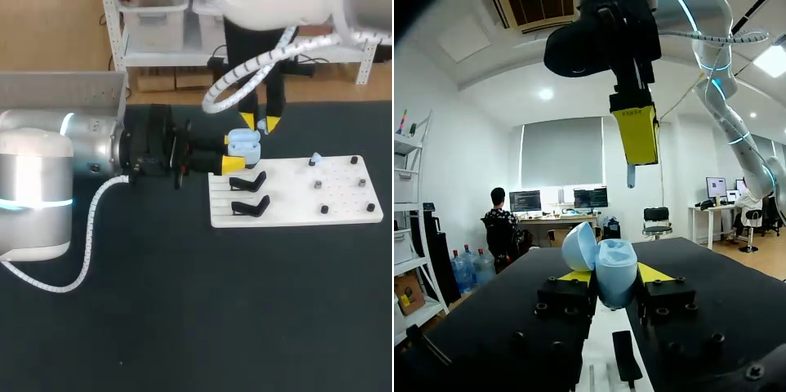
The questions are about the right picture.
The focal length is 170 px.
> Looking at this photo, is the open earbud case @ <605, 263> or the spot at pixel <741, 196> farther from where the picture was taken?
The spot at pixel <741, 196>.
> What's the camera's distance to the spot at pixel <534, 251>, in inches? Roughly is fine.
27 in.
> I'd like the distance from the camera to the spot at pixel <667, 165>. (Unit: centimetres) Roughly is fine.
285 cm.
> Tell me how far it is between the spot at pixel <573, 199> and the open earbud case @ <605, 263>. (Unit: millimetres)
2827 mm.
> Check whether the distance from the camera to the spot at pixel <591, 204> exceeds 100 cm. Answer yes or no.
Yes.
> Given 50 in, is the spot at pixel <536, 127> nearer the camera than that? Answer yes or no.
No.
